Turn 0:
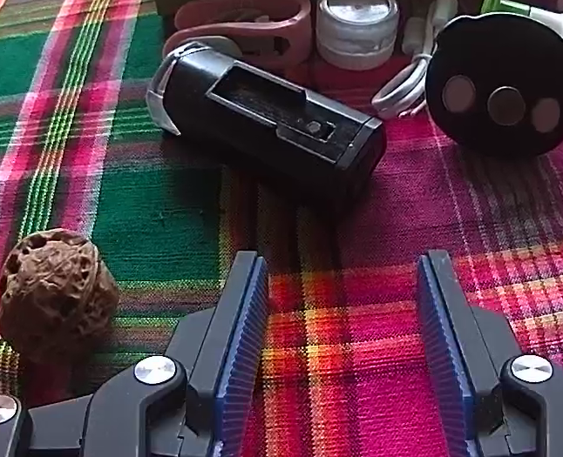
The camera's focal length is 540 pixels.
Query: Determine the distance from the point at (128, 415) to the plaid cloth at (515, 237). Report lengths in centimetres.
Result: 10.5 cm
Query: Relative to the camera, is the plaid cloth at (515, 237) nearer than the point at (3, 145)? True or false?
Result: true
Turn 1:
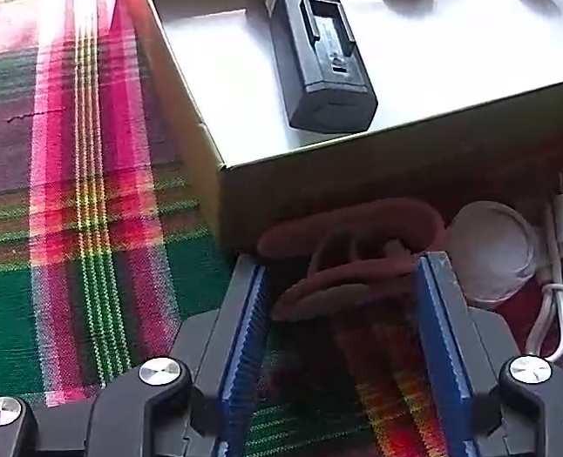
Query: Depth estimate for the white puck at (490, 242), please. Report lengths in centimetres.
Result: 13.8 cm
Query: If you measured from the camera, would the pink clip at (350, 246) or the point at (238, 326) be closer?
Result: the point at (238, 326)
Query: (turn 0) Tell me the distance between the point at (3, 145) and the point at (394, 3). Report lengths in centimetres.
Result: 14.1 cm
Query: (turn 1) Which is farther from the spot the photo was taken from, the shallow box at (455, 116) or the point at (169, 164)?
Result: the point at (169, 164)
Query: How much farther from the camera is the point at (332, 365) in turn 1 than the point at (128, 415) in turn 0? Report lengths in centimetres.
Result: 5.9 cm
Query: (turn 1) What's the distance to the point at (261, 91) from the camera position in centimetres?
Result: 18.0 cm
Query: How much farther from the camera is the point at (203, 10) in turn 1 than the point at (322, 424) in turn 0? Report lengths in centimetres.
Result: 8.8 cm
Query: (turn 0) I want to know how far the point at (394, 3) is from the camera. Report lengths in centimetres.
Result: 16.1 cm
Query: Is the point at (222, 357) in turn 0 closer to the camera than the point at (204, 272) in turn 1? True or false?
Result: true
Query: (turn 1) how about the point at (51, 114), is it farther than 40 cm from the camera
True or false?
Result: false
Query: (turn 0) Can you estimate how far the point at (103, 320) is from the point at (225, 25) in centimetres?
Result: 9.7 cm
